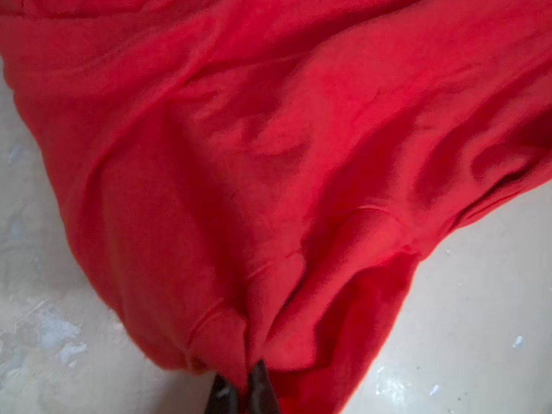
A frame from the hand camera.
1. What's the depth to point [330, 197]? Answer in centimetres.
Somewhere near 17.6 centimetres.
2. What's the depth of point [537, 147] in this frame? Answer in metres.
Around 0.224 metres.
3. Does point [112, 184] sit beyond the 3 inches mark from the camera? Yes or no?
Yes
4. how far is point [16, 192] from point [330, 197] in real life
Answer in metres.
Roughly 0.171 metres.
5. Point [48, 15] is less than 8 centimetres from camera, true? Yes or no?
No
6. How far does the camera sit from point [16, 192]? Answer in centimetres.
It's roughly 12.8 centimetres from the lens.
